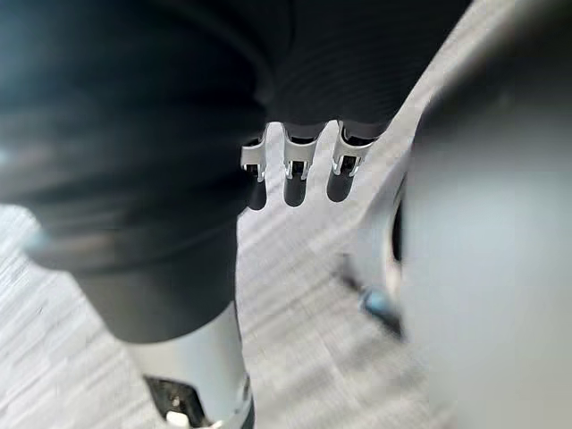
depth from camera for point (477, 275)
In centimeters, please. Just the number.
10.0
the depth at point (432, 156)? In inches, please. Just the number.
4.3
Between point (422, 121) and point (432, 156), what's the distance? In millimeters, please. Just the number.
19
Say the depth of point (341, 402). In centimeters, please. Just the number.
55.2
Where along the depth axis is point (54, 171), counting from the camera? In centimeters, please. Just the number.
3.7
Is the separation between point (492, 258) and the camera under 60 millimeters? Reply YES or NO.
NO.
